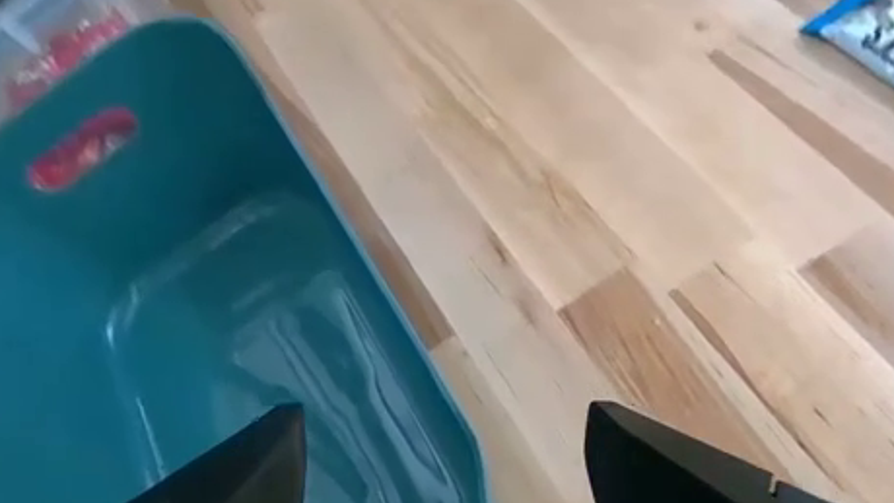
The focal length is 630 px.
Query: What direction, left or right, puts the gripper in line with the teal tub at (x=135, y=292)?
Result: left
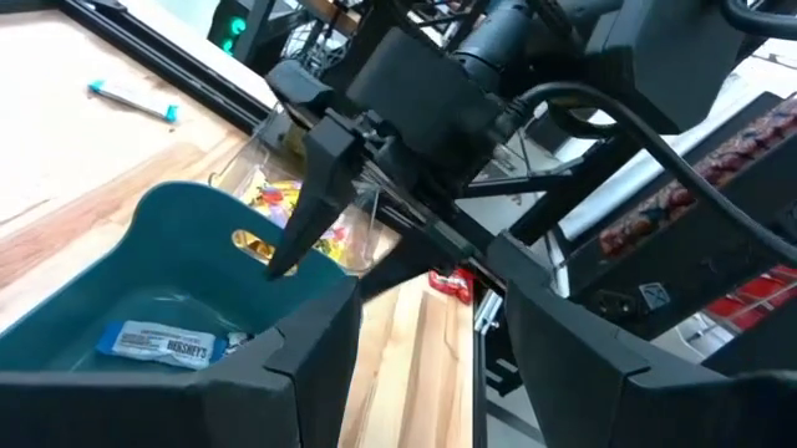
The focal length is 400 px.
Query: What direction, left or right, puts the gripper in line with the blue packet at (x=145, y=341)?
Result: left
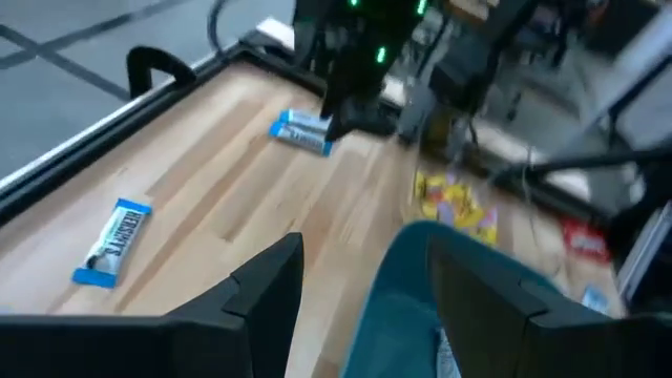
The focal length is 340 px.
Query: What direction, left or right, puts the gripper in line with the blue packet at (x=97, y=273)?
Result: left
